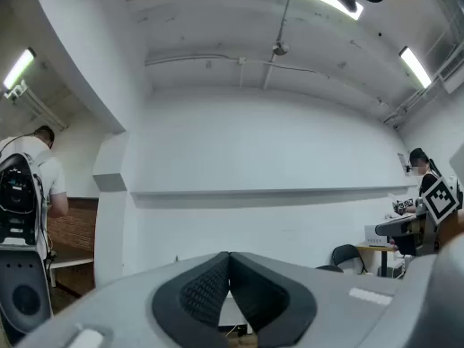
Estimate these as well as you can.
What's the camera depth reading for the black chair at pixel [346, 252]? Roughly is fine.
126 cm.
